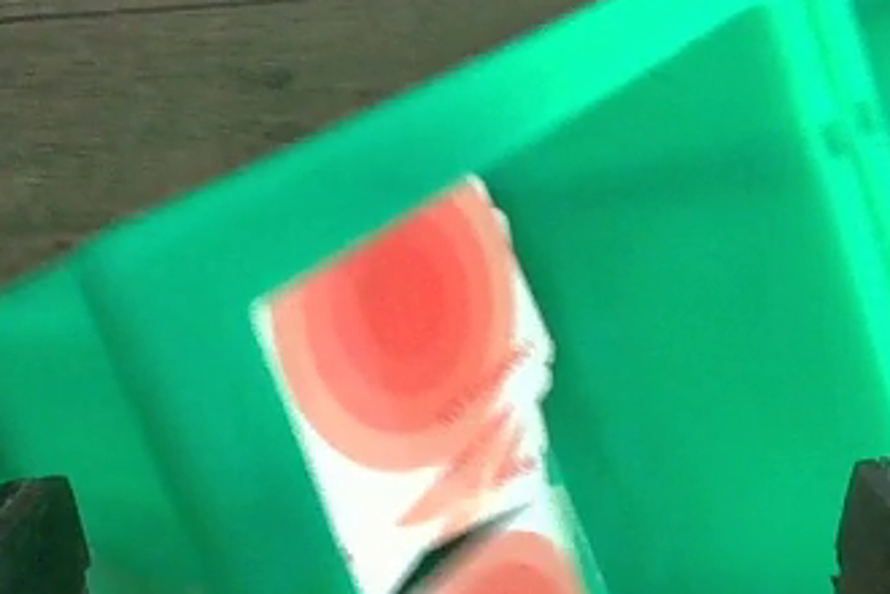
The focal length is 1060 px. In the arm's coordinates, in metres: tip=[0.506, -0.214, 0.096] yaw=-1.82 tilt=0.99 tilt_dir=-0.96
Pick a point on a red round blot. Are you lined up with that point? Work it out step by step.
Red round blot: pixel (395, 333)
Going straight down, the gripper lands at: (63, 497)
Offset right in the image ≈ 0.045 m
Offset up in the image ≈ 0.025 m
Image right, in the arm's axes = (cos(yaw), sin(yaw)) = (cos(-1.82), sin(-1.82)) = (-0.247, -0.969)
Image up, in the arm's axes = (-sin(yaw), cos(yaw)) = (0.969, -0.247)
Move = offset right · image right + offset up · image up = 0.045 · (-0.247, -0.969) + 0.025 · (0.969, -0.247) = (0.013, -0.050) m
Target = tip + move = (0.506, -0.214) + (0.013, -0.050) = (0.519, -0.264) m
Distance to move = √(0.013² + (-0.050)²) = 0.052 m
Lined up (within 0.02 m)? 0.052 ≥ 0.02, so no
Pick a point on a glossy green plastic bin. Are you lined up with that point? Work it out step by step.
Glossy green plastic bin: pixel (788, 182)
Going straight down, the gripper lands at: (63, 497)
Offset right in the image ≈ 0.079 m
Offset up in the image ≈ 0.046 m
Image right, in the arm's axes = (cos(yaw), sin(yaw)) = (cos(-1.82), sin(-1.82)) = (-0.247, -0.969)
Image up, in the arm's axes = (-sin(yaw), cos(yaw)) = (0.969, -0.247)
Move = offset right · image right + offset up · image up = 0.079 · (-0.247, -0.969) + 0.046 · (0.969, -0.247) = (0.025, -0.088) m
Target = tip + move = (0.506, -0.214) + (0.025, -0.088) = (0.531, -0.302) m
Distance to move = √(0.025² + (-0.088)²) = 0.091 m
Lined up (within 0.02 m)? 0.091 ≥ 0.02, so no
